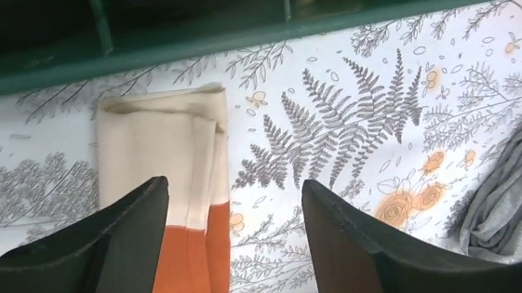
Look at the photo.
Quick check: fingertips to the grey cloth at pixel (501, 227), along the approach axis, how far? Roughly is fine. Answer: ~77 mm
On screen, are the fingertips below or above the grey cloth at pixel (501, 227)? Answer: above
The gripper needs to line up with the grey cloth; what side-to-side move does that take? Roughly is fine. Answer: 251 mm right
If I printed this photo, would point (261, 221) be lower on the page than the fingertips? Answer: yes
